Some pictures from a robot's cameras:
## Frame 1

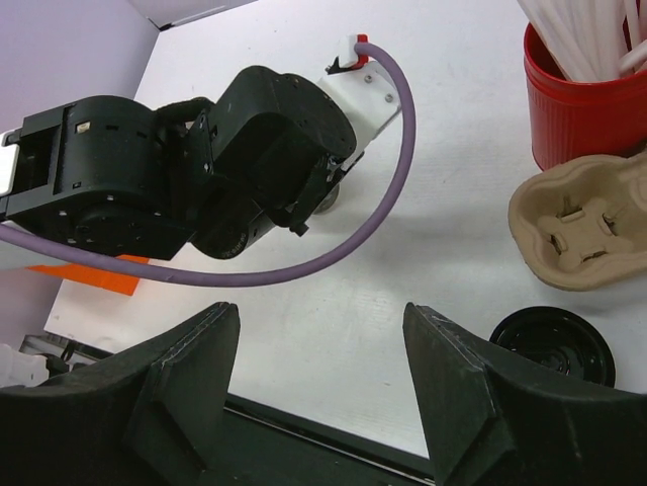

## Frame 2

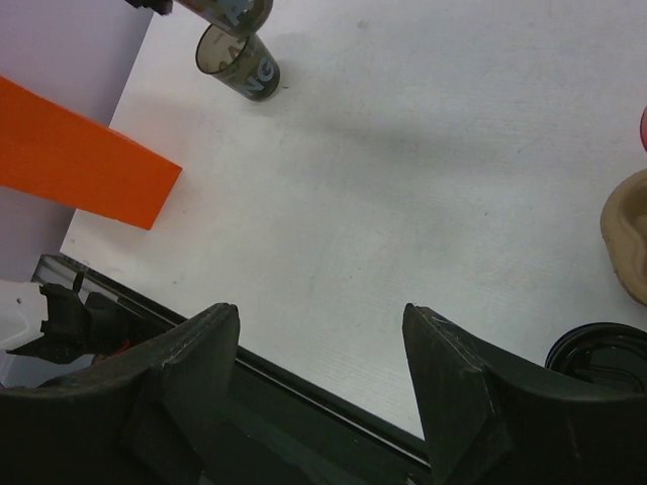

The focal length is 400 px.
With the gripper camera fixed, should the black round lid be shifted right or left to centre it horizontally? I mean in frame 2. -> Left.
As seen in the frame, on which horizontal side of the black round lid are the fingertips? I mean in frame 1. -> Left.
